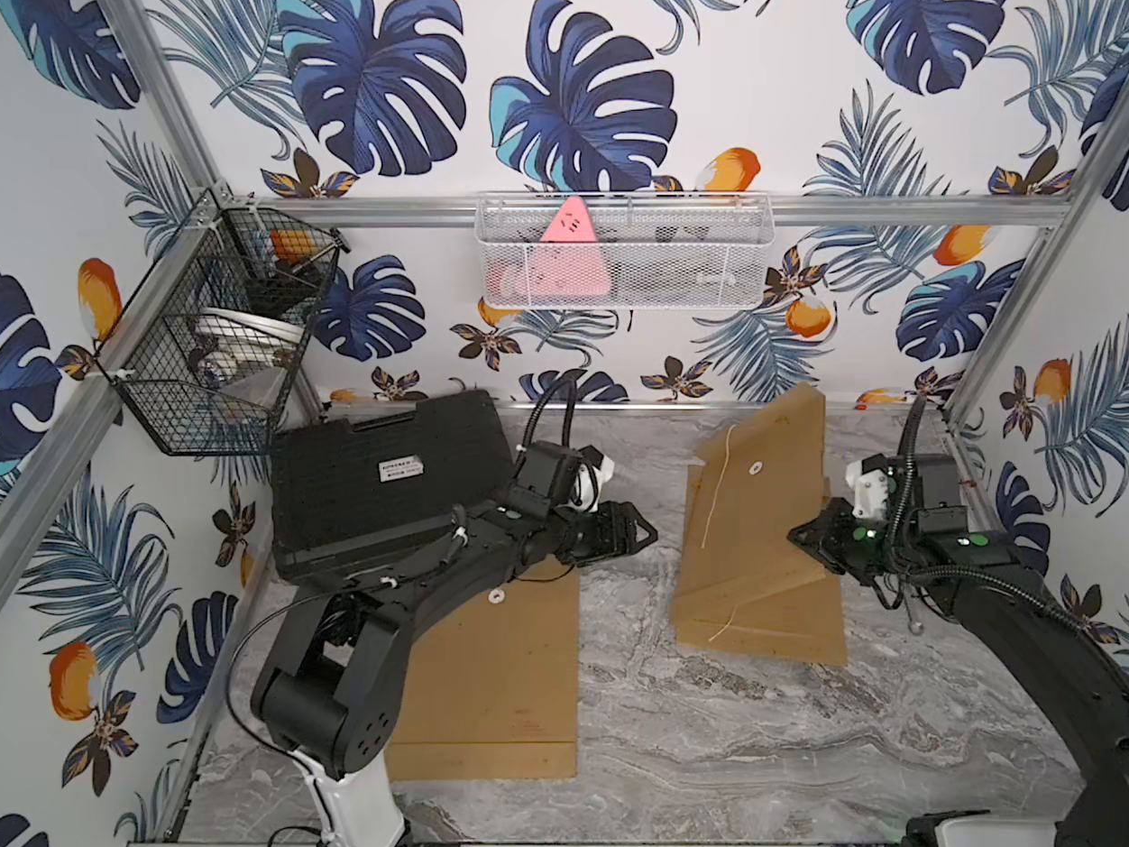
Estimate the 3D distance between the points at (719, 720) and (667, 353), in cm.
62.7
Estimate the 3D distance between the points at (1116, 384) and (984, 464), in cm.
33.3
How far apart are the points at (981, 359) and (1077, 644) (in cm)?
78.9
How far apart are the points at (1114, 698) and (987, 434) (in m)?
0.84
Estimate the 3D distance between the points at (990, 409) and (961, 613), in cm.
76.8
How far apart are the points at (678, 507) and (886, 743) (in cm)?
45.1
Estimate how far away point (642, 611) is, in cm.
98.5
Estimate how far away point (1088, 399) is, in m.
0.93
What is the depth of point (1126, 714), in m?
0.45
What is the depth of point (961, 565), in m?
0.58
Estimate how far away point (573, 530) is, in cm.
78.7
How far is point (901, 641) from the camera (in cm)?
95.4
